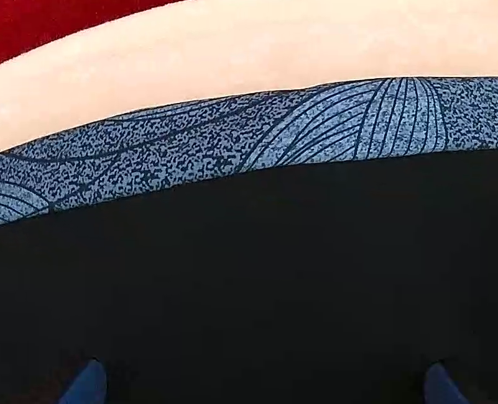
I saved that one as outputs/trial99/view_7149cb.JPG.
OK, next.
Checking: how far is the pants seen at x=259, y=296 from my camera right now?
The camera is 11.2 centimeters from the pants seen at x=259, y=296.
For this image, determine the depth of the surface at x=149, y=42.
About 14.0 centimeters from the camera.
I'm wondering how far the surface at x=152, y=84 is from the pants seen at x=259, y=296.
Roughly 8.7 centimeters.
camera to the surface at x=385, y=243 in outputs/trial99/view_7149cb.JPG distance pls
11.5 centimeters or so.
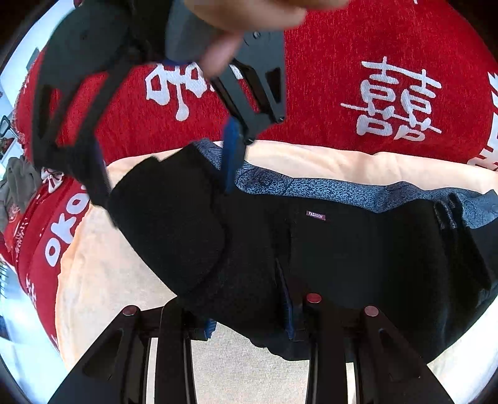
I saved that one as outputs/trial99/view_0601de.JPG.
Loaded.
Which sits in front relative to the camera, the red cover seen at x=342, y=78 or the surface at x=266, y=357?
Should be the surface at x=266, y=357.
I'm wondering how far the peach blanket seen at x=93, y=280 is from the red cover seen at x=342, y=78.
I'd say 46.5 centimeters.
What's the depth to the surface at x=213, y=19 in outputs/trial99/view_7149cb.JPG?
14.2 centimeters or so.
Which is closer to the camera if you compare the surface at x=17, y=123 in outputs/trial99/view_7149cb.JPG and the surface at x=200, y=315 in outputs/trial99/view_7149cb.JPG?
The surface at x=200, y=315 in outputs/trial99/view_7149cb.JPG, it seems.
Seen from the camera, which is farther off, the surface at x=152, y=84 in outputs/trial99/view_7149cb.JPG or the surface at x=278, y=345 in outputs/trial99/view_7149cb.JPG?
The surface at x=152, y=84 in outputs/trial99/view_7149cb.JPG.
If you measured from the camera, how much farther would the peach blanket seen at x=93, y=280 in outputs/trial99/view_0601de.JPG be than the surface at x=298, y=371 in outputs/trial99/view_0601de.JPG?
That's about 6.4 centimeters.
